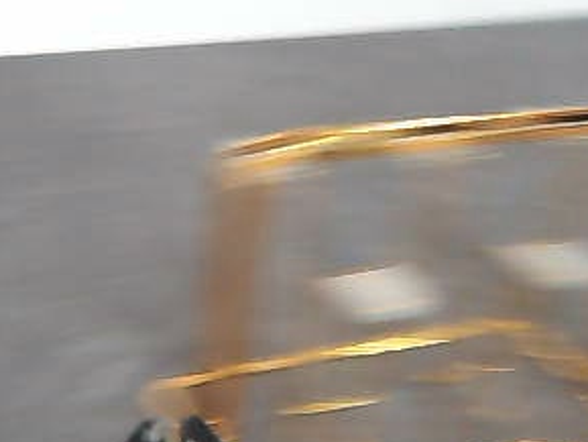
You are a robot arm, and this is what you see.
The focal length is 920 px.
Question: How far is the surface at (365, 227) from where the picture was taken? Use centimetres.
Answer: About 64 centimetres

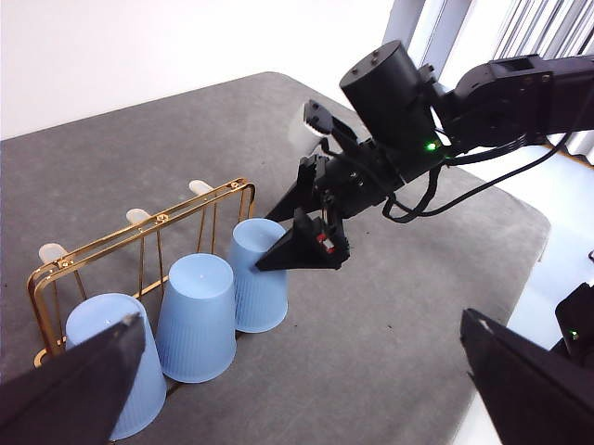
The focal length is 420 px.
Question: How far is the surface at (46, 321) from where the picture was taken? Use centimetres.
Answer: About 34 centimetres

